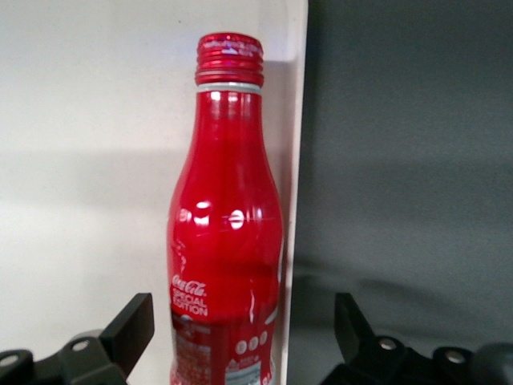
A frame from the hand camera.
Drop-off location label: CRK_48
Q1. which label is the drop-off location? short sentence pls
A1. The drop-off location is CRK_48.

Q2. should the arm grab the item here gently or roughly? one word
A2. Gently

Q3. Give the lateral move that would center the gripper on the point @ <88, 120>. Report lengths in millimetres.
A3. left 93

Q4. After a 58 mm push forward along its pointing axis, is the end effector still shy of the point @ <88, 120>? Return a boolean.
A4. false

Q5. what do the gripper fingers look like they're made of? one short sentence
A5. They look like black plastic or coated metal with screws in them.

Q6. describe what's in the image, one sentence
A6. A red Coca-Cola Special Edition bottle with a red cap sits against a pale surface next to a dark grey area, with two black gripper fingers at the bottom.

